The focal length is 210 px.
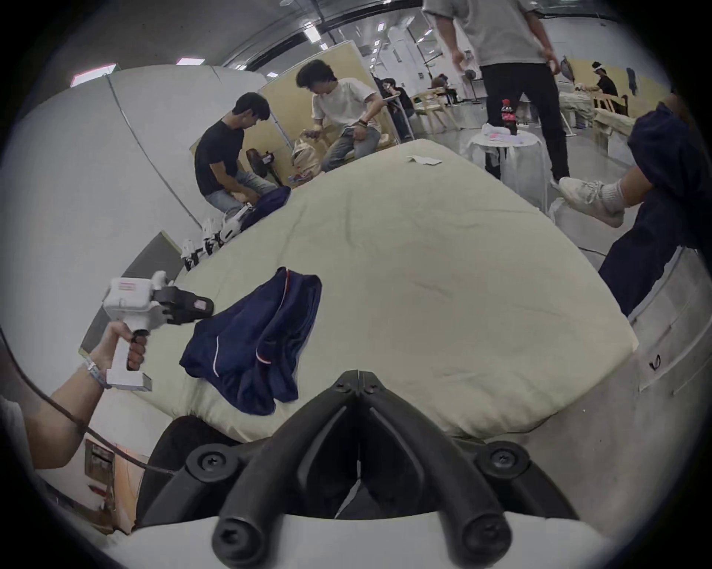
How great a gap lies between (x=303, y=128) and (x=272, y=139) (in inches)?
13.38

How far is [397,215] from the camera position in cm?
44.4

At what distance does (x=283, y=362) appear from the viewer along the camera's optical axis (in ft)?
0.926

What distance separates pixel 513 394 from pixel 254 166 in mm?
2276

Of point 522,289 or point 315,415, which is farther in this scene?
point 522,289

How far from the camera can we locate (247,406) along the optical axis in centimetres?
25.6

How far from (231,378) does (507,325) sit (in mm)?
400

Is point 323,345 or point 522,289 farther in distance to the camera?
point 323,345

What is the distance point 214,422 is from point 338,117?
1842mm

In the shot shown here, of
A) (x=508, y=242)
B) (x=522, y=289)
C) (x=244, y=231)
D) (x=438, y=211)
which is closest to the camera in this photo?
(x=522, y=289)

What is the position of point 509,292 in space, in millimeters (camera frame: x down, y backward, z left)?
(9, -222, -195)

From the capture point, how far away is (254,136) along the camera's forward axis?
1.616 metres

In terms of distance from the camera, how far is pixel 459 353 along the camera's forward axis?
0.676ft

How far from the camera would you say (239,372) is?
288 mm

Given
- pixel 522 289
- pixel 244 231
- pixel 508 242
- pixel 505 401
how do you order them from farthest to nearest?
pixel 244 231 → pixel 508 242 → pixel 522 289 → pixel 505 401

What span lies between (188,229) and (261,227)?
139.9 cm

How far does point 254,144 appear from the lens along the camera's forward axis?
5.482 ft

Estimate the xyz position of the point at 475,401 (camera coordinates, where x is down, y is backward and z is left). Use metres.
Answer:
(0.115, -0.166, -0.118)

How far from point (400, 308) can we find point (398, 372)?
9.0 centimetres

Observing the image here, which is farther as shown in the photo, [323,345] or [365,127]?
[365,127]

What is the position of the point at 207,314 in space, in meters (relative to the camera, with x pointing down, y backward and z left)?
(0.054, -0.319, 0.269)

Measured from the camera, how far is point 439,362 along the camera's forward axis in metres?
0.210

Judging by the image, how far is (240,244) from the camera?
0.835 m
